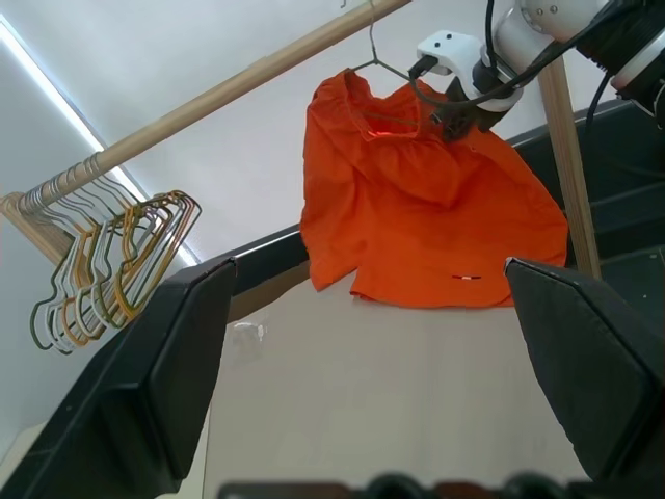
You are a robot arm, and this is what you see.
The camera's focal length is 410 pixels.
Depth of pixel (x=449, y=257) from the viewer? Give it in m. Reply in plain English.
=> Pixel (x=449, y=257) is at a depth of 0.532m.
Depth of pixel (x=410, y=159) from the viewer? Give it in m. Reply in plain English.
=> Pixel (x=410, y=159) is at a depth of 0.568m.
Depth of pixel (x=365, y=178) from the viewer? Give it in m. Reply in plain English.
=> Pixel (x=365, y=178) is at a depth of 0.614m.
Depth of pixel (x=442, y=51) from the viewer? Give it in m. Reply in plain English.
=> Pixel (x=442, y=51) is at a depth of 0.423m.
